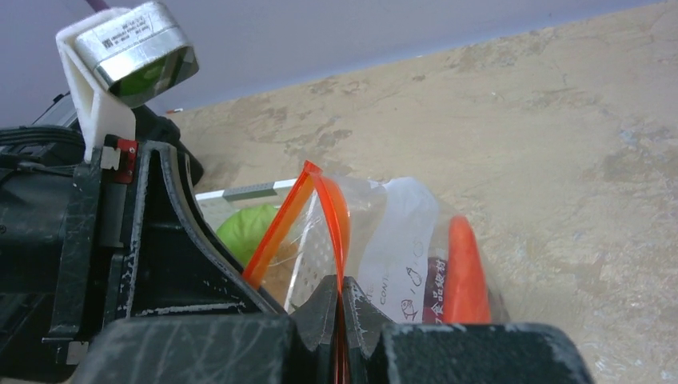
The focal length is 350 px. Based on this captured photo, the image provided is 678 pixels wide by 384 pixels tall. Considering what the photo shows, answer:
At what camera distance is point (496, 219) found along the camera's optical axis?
377 millimetres

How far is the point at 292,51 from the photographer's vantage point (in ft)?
2.33

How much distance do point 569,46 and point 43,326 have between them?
0.80 meters

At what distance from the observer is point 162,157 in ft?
0.50

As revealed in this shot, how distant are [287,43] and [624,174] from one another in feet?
1.97

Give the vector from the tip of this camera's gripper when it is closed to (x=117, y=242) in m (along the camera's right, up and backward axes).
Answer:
(-0.094, 0.017, 0.000)

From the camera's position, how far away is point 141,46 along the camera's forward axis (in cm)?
15.3

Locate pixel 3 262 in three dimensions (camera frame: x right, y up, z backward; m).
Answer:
(-0.140, -0.027, -0.141)

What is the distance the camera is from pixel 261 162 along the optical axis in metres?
0.61

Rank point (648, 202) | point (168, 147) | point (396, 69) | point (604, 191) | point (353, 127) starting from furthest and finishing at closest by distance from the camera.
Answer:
point (396, 69) > point (353, 127) > point (604, 191) > point (648, 202) > point (168, 147)

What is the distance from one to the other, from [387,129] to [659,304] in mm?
376

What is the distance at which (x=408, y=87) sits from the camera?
1.911 ft

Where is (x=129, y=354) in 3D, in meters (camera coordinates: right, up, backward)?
(-0.020, -0.015, -0.032)

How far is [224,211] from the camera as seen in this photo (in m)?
0.48

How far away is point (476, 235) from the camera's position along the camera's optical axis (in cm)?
37.3

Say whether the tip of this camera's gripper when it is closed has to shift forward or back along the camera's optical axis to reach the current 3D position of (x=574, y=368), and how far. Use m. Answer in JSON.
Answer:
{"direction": "back", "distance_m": 0.115}

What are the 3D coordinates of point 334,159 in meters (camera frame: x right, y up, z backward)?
(-0.016, 0.058, -0.542)

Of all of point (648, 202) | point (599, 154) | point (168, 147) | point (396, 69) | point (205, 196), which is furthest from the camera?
point (396, 69)

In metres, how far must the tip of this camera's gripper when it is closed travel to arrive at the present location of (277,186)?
0.29

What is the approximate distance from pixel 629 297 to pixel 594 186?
120 millimetres

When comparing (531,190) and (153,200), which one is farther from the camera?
(531,190)

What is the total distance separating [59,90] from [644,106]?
1.02 metres

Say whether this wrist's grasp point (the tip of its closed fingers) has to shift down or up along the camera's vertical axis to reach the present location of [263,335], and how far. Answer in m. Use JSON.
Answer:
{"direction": "up", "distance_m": 0.023}

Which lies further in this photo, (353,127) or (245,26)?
(245,26)

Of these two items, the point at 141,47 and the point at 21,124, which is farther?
the point at 21,124

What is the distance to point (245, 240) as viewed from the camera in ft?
1.24

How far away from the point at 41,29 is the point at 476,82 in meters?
0.87
